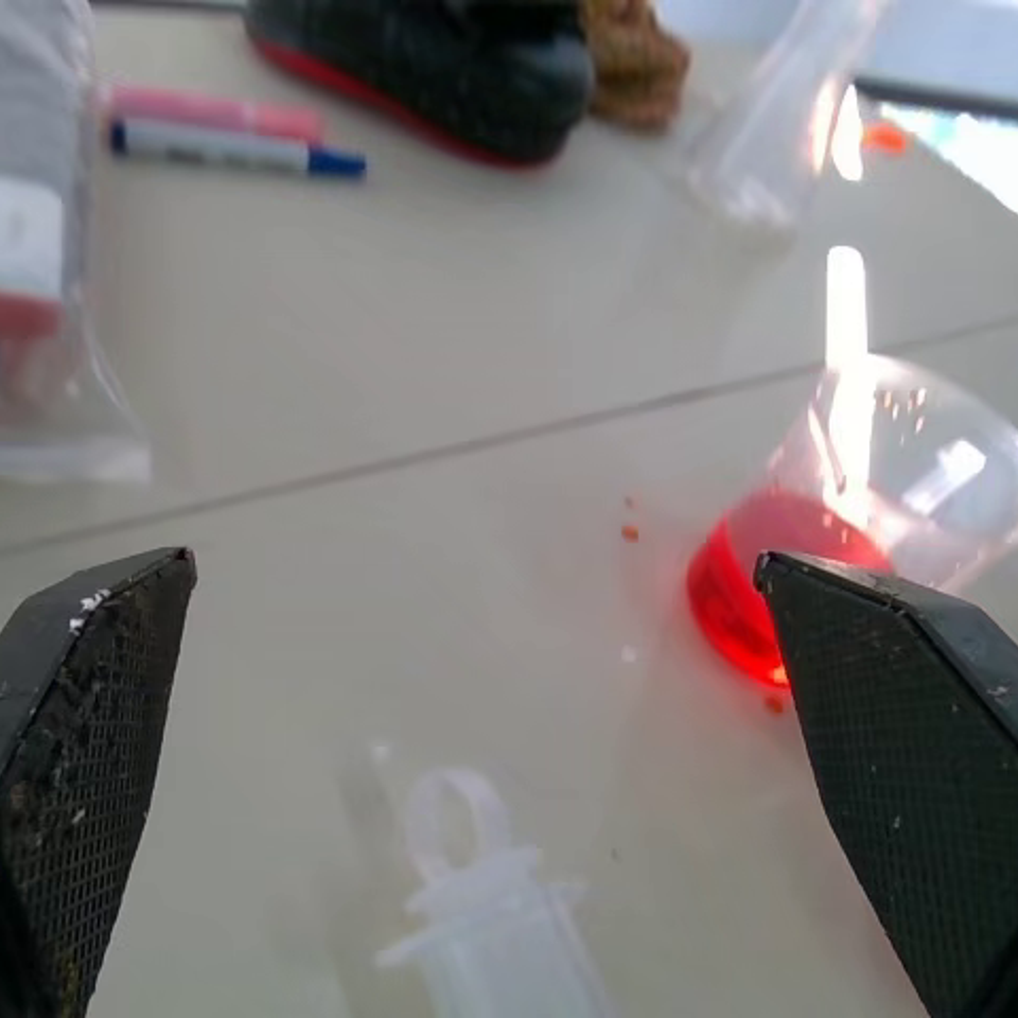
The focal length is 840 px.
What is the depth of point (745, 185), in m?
0.518
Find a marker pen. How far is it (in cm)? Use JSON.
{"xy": [134, 136], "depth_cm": 40.6}
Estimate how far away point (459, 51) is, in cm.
46.9
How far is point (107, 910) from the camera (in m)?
0.073
